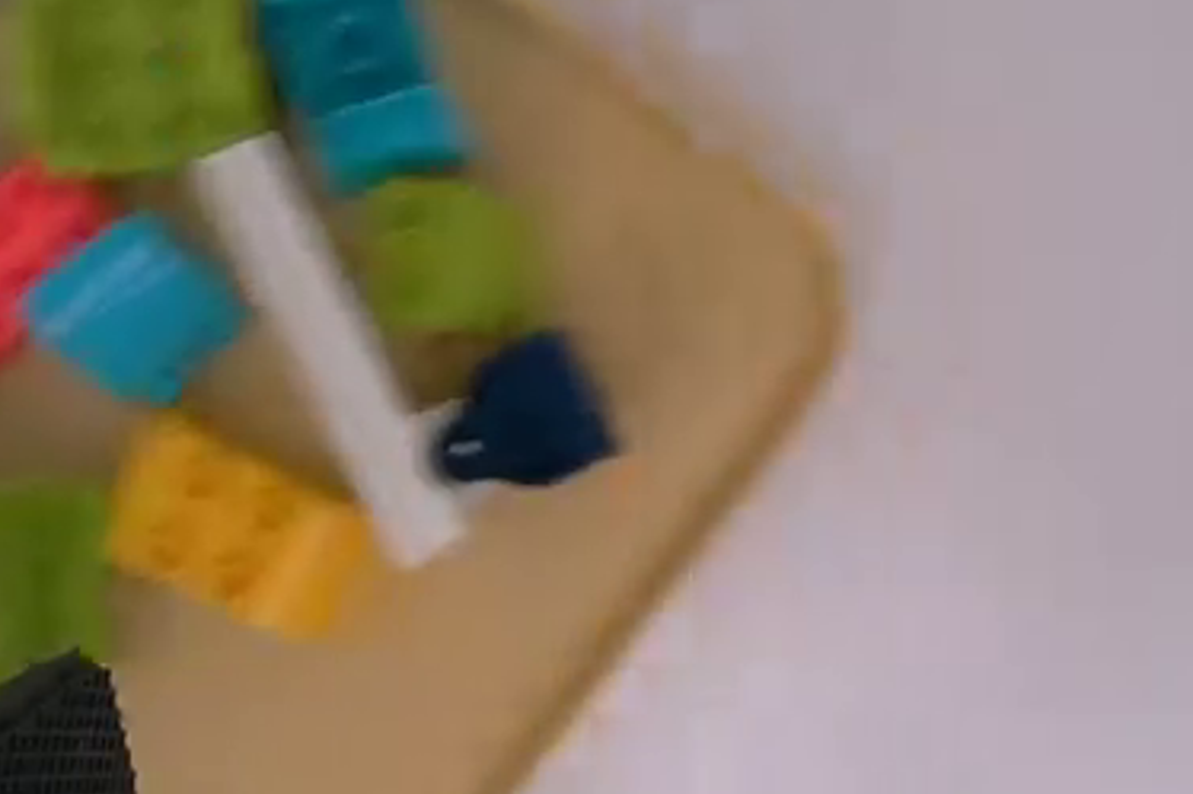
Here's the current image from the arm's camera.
- I'd like to know the width of the yellow-orange brick. (in centimetres) Round it.
- 3 cm
- Can you estimate how long the yellow-orange brick is? (in centimetres) Round it.
- 6 cm
